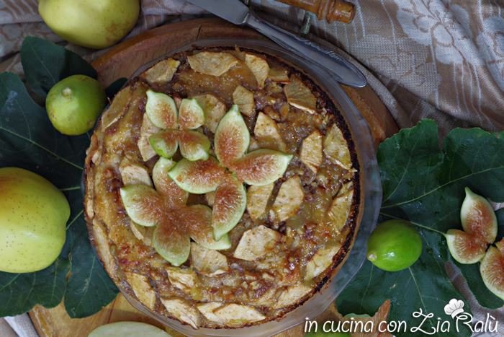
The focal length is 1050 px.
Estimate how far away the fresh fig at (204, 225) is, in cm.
86.8
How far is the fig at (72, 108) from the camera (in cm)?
89.3
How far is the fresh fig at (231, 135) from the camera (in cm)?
86.8
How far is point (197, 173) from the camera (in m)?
0.85
